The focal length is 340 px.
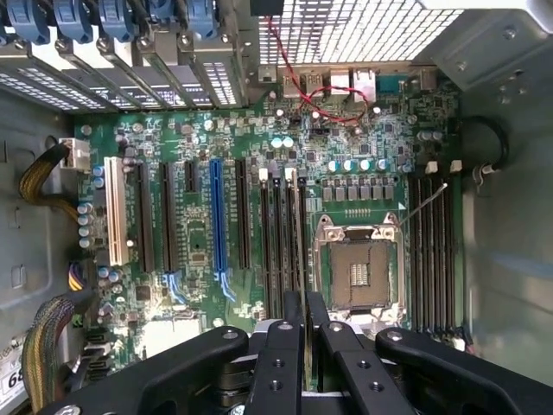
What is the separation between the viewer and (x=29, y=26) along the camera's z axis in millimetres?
157

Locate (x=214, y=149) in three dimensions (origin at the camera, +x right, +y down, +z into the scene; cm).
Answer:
(-5.1, -5.2, 28.3)

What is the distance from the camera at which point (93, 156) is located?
0.279 metres

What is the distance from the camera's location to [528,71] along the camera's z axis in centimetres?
19.7

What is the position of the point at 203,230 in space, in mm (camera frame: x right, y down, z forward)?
(-61, 16, 285)

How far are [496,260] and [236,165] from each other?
21.3 cm

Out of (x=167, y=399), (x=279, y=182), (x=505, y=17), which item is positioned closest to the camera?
(x=167, y=399)

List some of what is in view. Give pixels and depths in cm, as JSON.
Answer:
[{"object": "socket", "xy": [359, 272], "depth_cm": 28.8}]

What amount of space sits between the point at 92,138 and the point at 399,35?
243mm

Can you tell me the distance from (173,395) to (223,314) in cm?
20.8

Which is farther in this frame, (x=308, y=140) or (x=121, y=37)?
(x=308, y=140)

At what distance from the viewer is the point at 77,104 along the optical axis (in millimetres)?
253

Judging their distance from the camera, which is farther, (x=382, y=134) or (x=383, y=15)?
(x=382, y=134)

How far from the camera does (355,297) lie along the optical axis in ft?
0.946

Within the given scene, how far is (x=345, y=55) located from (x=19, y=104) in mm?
225

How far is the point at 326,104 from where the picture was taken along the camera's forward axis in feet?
0.930

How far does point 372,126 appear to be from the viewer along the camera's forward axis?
0.938 feet

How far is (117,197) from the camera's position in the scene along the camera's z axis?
0.268 metres
